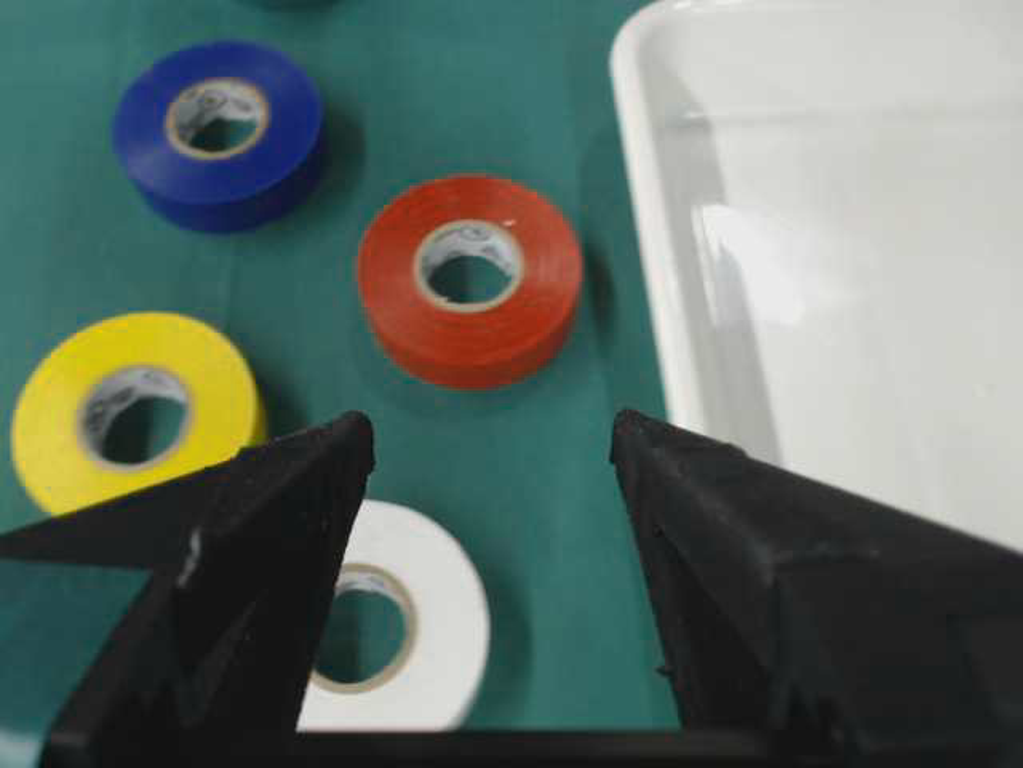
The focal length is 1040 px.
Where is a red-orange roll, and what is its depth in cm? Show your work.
Location: (481, 344)
Opposite edges: (358, 282), (581, 282)
Apparent size = 581 - 358 = 223 px
Actual size ≈ 7.3 cm
Distance = focal length · actual size / apparent size = 1040 · 7.3 / 223 = 34.0 cm
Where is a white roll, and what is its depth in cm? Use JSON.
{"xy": [403, 559], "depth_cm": 29.9}
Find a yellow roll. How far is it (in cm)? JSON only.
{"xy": [125, 359], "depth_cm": 32.7}
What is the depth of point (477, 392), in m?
0.34
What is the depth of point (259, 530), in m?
0.11
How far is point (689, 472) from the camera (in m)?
0.12
